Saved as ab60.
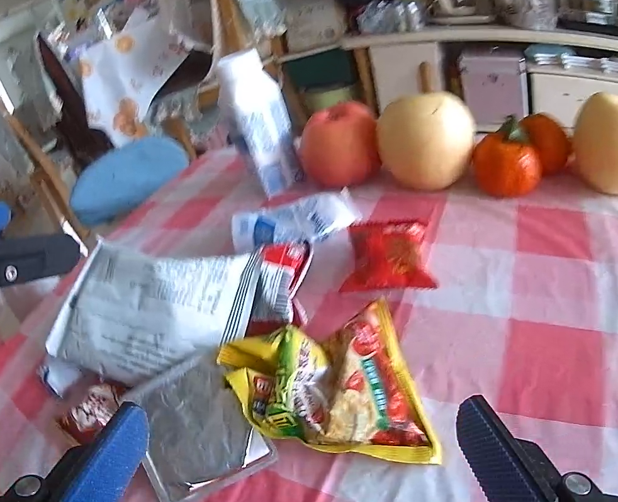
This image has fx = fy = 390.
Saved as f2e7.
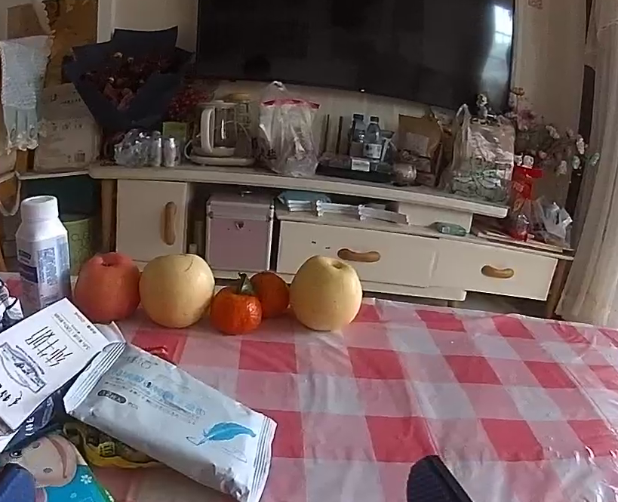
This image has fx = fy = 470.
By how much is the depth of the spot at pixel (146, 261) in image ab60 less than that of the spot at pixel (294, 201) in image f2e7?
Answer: 134.7 centimetres
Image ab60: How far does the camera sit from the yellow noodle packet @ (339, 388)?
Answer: 14.6 centimetres
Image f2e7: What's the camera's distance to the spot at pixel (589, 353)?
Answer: 53.8 centimetres
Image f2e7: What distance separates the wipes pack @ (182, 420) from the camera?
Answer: 26.9 centimetres
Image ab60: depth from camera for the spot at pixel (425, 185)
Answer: 28.9 centimetres
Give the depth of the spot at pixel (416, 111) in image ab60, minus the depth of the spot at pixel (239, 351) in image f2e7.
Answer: -17.5 centimetres
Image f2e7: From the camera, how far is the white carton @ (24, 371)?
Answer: 23.0 centimetres
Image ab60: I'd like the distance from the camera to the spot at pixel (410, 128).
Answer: 26.7 centimetres
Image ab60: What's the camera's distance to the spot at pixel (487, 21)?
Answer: 100.9 centimetres
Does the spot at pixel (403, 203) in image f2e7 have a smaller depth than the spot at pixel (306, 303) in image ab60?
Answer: no
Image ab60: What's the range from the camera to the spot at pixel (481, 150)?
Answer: 26.0 centimetres
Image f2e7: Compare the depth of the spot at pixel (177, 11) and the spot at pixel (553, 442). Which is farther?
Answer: the spot at pixel (177, 11)
